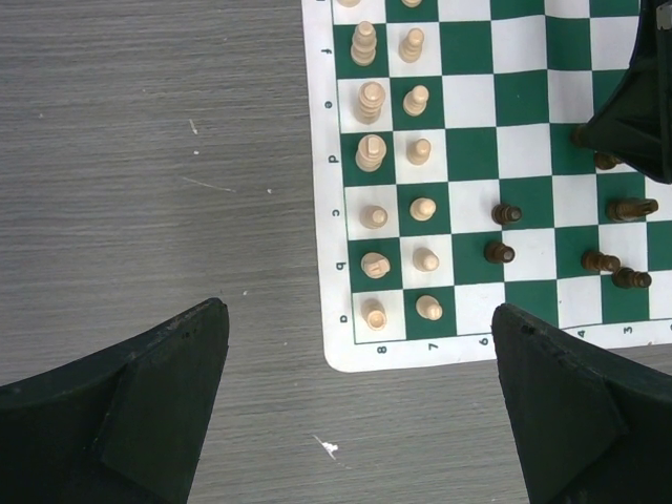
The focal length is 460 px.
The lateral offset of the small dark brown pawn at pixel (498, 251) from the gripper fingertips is nine centimetres right.
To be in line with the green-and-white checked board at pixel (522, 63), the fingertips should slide eleven centimetres right.
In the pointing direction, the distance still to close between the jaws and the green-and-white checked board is twenty-three centimetres.
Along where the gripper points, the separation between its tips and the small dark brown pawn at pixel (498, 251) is twelve centimetres.
